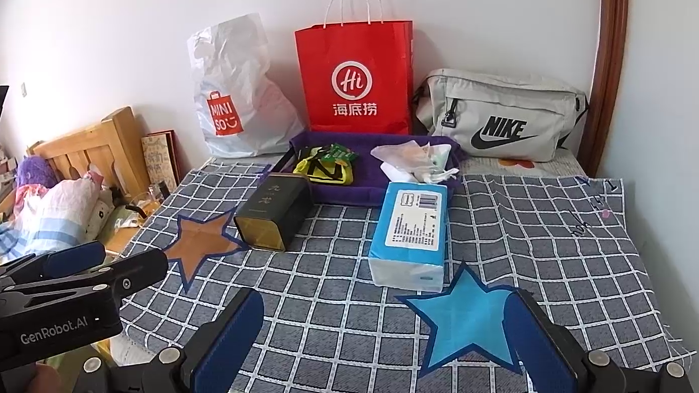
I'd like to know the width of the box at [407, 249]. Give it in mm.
The box at [407, 249]: about 88 mm.
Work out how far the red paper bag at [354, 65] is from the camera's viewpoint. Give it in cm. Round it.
Estimated at 58 cm.
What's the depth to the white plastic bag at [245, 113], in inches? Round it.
Close to 23 in.
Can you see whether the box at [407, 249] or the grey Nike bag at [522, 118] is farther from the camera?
The grey Nike bag.
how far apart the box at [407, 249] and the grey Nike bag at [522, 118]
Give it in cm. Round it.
Looks like 41 cm.
